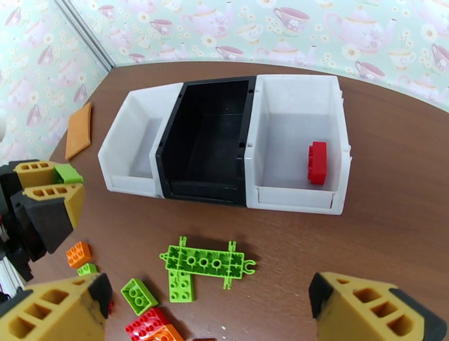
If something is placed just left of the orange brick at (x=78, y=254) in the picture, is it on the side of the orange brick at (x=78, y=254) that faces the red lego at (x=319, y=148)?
No
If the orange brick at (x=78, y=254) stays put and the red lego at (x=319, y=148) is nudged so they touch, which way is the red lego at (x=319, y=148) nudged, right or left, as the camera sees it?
Left
